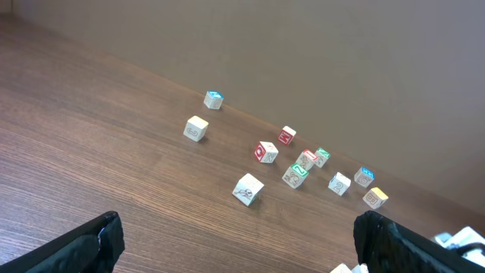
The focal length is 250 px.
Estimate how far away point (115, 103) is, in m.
0.425
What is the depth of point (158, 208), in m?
0.288
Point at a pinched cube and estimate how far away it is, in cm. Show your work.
Location: (267, 151)
Edges: (255, 152), (277, 152)
Apparent span = 277 - 255 = 22 px
Actual span ≈ 4.3 cm
Depth = focal length × actual span / apparent span = 250 × 4.3 / 22 = 48.9 cm
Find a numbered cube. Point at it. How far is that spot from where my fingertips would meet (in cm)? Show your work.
Where the fingertips would meet: at (241, 224), depth ≈ 9.5 cm
Numbered cube: at (248, 189), depth ≈ 34.4 cm
Forward = object depth - fingertip depth = 34.4 - 9.5 = 24.9 cm
Right of the fingertips ≈ 0.7 cm
Down from the fingertips ≈ 3.9 cm
Total distance = √(forward² + right² + down²) = √(24.9² + 0.7² + 3.9²) = 25.2 cm
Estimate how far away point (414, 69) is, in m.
0.546
